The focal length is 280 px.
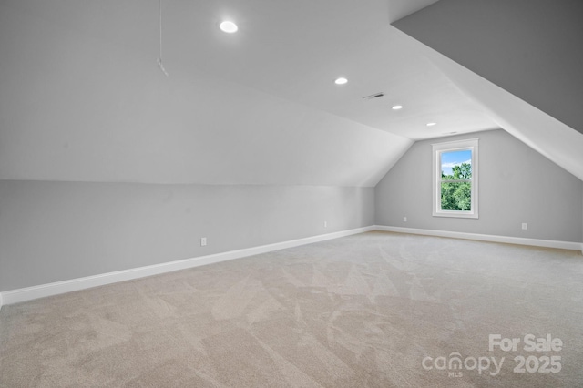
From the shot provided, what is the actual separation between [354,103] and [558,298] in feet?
10.9

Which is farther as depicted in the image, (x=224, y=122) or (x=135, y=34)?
(x=224, y=122)

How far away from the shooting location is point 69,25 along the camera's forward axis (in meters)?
2.18

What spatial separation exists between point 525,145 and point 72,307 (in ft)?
26.3

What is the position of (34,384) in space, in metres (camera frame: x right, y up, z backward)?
(-1.55, -1.15, -1.68)

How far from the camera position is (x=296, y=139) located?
4.78m

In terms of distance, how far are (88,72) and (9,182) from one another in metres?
1.56

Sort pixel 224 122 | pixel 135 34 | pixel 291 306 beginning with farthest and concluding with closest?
pixel 224 122 > pixel 291 306 > pixel 135 34

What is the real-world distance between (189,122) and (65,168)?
1472mm

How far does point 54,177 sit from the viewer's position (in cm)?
319

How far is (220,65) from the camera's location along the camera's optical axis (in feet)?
9.49

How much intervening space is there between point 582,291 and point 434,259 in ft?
5.84

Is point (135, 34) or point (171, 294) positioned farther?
point (171, 294)

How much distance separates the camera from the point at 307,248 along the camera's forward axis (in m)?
5.75

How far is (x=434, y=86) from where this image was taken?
3508 millimetres

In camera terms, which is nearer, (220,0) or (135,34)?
(220,0)

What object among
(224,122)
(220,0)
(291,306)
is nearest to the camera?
(220,0)

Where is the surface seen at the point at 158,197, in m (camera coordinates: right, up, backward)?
(-1.92, -0.05, -4.04)

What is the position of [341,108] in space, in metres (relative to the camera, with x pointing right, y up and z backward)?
(0.78, 1.34, -4.39)

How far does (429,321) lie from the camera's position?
8.15 ft

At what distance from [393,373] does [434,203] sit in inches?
243

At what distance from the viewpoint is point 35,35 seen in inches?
84.3

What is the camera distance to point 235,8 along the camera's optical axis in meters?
2.02
